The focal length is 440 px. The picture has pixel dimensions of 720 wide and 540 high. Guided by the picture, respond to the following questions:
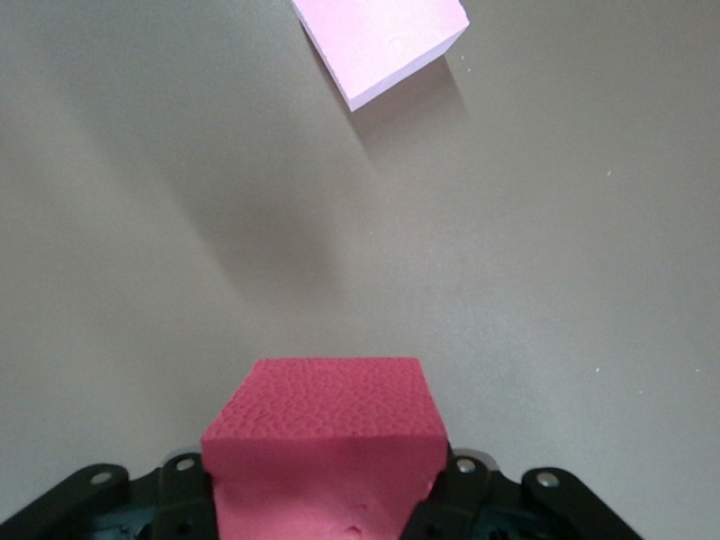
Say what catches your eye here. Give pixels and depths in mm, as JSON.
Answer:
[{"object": "red matte foam cube", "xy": [324, 451], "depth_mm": 108}]

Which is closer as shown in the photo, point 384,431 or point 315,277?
point 384,431

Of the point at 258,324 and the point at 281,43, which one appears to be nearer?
the point at 281,43

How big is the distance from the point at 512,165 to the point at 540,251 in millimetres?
57

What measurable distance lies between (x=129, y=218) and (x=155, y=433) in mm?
153

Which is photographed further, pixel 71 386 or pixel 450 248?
pixel 71 386

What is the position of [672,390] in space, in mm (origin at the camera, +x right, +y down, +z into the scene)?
(216, 81, 303)

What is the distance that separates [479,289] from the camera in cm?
28.3

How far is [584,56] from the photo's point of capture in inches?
9.76

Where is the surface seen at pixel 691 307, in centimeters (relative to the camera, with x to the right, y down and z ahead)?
(21.8, 2.2, 28.7)

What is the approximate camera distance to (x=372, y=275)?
28.0 cm

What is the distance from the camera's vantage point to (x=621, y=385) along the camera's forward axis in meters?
0.301

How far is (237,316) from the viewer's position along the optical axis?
0.939ft

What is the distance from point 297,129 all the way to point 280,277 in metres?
0.091

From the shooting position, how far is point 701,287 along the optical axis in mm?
283

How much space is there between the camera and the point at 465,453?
314 mm

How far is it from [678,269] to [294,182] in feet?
0.829

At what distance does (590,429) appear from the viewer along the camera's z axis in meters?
0.310
